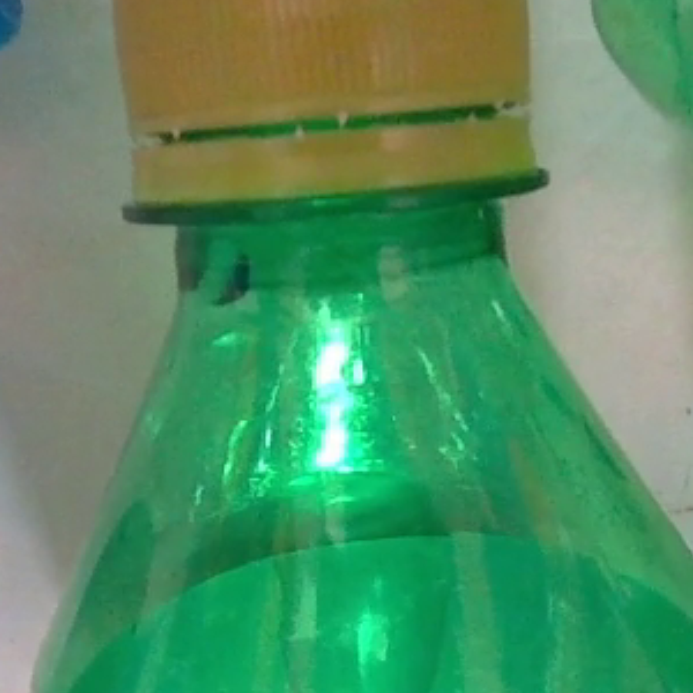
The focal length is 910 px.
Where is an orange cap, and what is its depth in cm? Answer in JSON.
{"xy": [310, 47], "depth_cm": 6.0}
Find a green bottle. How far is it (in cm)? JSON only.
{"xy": [382, 677], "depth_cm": 6.3}
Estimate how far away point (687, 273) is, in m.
0.11
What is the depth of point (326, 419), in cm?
6.6
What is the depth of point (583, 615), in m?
0.07
